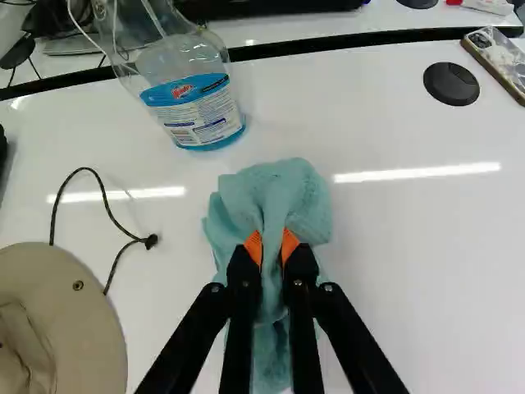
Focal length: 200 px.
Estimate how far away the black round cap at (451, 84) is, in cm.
31.0
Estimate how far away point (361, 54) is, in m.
0.335
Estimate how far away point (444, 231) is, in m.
0.250
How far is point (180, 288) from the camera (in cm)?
24.9
